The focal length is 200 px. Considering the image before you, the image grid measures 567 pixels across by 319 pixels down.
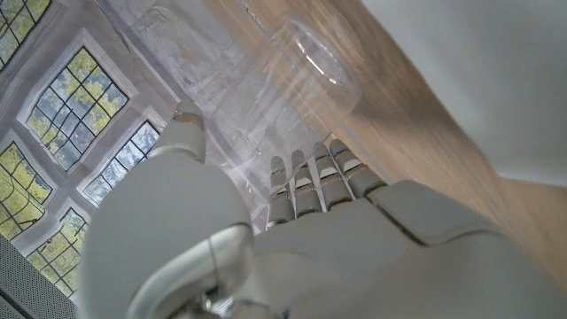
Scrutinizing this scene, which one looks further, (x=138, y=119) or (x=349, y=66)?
(x=138, y=119)

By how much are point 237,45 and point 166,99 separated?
0.223 meters

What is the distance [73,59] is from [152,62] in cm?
20.4

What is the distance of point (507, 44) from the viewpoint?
0.176 ft

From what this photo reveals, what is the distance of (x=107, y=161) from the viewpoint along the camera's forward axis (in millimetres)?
534

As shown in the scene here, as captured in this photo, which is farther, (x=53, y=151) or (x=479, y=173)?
(x=53, y=151)

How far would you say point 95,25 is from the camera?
0.496 m

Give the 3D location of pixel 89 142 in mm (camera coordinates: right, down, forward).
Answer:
(-510, -55, 530)

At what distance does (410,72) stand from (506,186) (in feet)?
0.245

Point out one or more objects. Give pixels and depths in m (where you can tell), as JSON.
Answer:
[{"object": "clear bottle", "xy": [301, 58]}, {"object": "counter", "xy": [425, 133], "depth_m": 0.129}, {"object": "paper", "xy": [496, 80], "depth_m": 0.061}]

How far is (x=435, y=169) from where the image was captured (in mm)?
150

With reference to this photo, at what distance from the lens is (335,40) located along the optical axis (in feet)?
0.459

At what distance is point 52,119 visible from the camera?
0.530 m

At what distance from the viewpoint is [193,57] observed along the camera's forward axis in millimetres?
505

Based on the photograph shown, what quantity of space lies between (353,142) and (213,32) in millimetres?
448

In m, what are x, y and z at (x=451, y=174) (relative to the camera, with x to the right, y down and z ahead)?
(0.119, 0.006, 0.137)

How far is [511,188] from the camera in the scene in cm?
10.2
